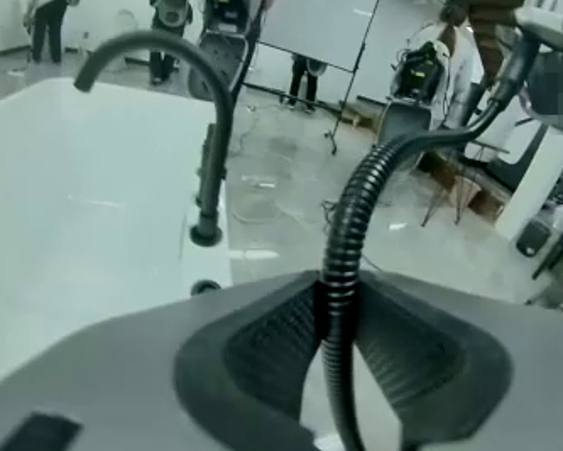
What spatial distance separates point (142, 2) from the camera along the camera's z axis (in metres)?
2.491

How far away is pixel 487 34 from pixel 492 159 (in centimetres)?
217.8

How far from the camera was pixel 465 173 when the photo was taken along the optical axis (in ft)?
6.865

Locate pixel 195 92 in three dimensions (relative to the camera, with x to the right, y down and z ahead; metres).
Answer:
(-0.571, -0.791, 1.440)

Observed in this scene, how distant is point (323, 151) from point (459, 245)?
4.745 feet

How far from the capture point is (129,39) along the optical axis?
218 mm

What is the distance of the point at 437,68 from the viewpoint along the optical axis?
102.3 cm

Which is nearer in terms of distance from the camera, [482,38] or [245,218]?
[245,218]

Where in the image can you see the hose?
(345, 272)

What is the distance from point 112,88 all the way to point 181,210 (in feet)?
1.811

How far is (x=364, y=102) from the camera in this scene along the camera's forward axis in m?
4.080

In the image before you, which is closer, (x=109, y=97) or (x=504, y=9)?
(x=109, y=97)

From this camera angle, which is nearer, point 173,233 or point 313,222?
point 173,233

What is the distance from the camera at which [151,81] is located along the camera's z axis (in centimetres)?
271.4

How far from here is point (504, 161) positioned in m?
1.976

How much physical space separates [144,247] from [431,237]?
160.4cm

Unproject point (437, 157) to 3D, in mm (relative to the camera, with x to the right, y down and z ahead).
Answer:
(1696, -673, 2389)

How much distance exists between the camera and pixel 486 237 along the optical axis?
5.573 ft
